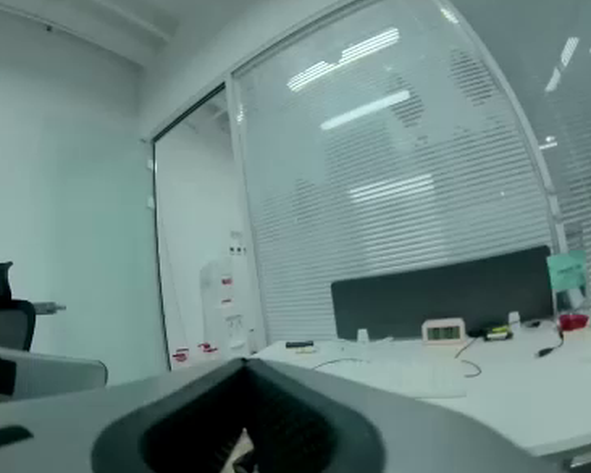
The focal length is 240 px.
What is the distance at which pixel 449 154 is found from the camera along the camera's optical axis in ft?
2.86

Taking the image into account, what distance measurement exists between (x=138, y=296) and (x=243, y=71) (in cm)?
168.0

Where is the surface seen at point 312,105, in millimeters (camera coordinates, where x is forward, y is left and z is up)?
(1154, -101, 654)

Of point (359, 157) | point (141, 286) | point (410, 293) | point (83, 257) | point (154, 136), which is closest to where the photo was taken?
point (410, 293)

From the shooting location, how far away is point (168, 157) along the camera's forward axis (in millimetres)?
2244

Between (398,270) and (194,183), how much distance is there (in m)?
2.29

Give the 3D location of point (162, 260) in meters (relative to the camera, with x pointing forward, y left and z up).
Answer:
(1.908, 1.153, -0.214)

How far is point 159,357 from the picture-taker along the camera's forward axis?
1.44 meters

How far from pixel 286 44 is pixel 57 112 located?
5.581 ft

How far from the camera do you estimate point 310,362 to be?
78.3 centimetres

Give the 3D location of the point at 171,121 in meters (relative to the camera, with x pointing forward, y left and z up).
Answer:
(1.643, 0.938, 0.916)

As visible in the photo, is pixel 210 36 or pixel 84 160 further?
pixel 210 36

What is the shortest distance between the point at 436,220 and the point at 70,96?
2527 mm

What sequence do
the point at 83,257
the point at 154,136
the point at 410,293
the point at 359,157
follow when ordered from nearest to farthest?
the point at 410,293
the point at 359,157
the point at 83,257
the point at 154,136

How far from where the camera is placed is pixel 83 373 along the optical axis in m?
0.09

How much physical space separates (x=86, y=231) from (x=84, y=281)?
327mm

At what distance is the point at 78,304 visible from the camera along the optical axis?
3.492ft

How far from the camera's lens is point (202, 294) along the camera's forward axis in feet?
7.33

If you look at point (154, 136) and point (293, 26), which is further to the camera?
point (154, 136)

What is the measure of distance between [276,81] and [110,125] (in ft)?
4.76

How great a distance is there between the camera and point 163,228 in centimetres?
200.8

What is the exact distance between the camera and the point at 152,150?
178.3cm
